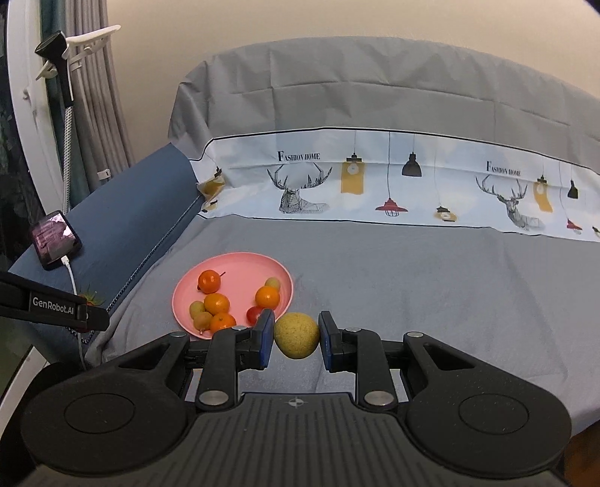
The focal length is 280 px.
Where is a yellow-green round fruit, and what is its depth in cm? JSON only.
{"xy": [296, 330], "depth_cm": 12.3}
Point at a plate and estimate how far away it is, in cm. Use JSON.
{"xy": [246, 271], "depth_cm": 49.9}
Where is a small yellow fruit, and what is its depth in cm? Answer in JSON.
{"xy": [272, 281], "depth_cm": 45.4}
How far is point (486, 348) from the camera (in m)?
0.330
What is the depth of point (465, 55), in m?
0.545
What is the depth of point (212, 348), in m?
0.082
